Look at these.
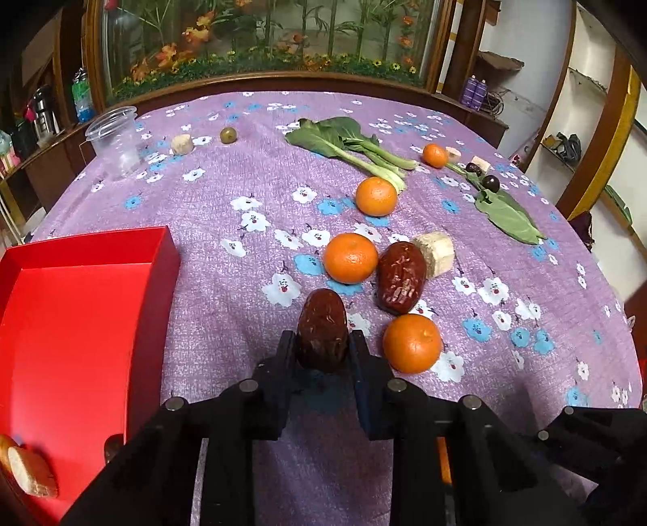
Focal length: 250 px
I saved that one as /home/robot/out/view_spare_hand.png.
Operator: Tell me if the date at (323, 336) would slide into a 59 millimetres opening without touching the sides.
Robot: Yes
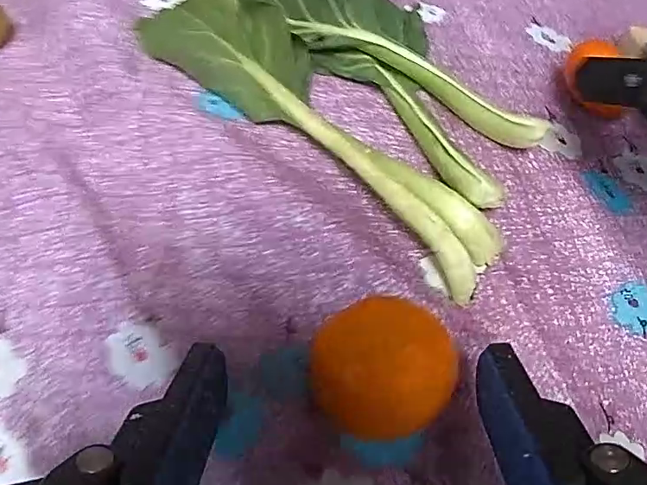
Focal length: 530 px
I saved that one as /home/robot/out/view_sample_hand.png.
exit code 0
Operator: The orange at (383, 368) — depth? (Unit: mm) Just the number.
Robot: 114
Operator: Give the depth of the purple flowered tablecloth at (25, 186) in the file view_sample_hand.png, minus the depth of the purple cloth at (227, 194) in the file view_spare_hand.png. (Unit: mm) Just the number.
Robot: -52
